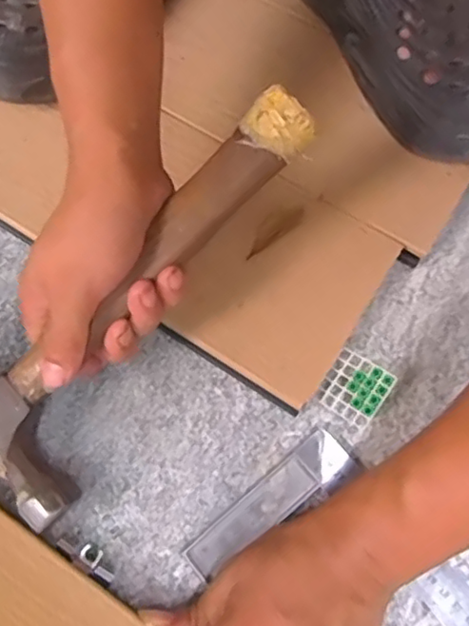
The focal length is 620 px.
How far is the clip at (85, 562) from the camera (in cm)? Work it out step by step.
Edges: (59, 539), (113, 579)
Real size ≈ 4.1 cm
Size in pixels = sqrt((113 - 59)^2 + (579 - 539)^2) = 67 px
Depth = focal length * real size / size in pixels = 620 * 4.1 / 67 = 37.9 cm
